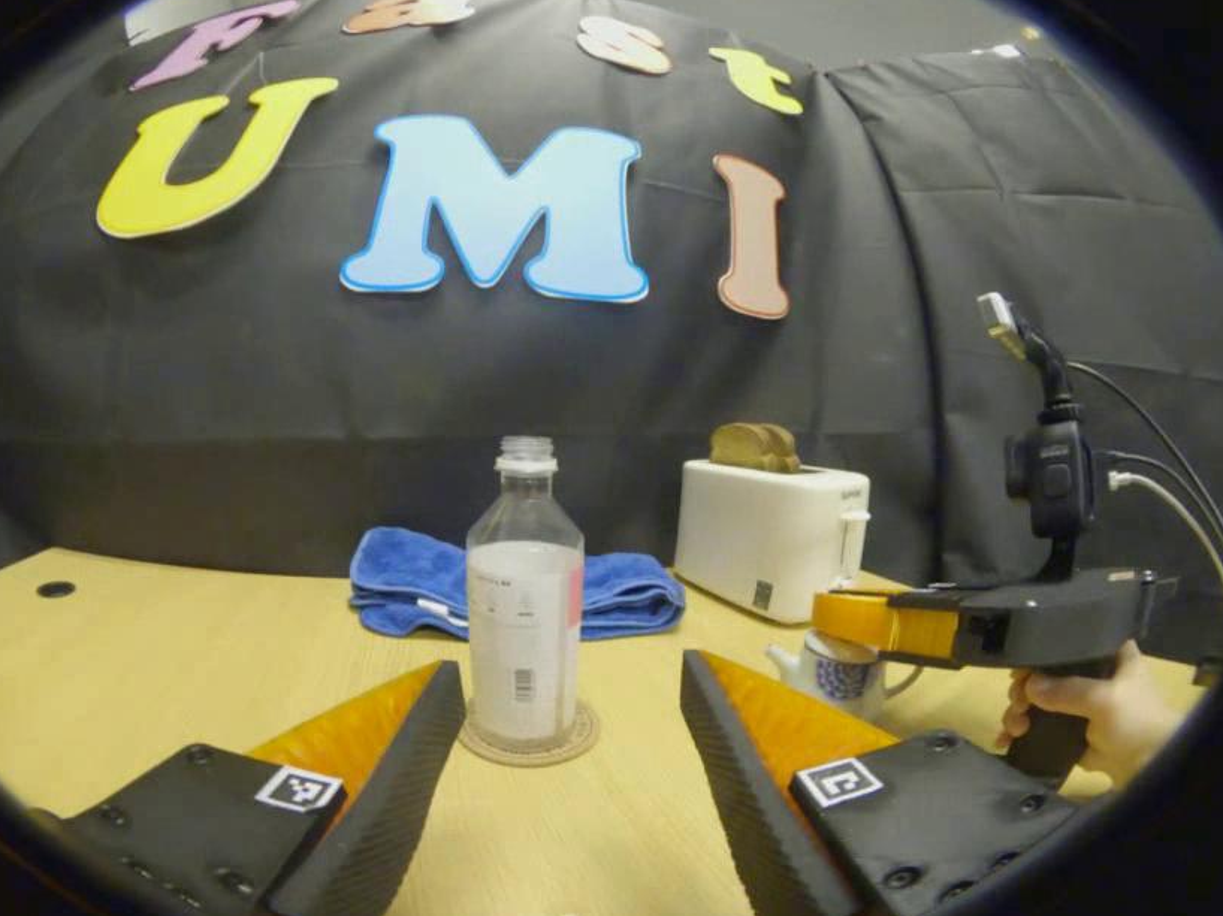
> Ignore everything else; how wide is the bottle, in cm? Round it. Digits only.
6
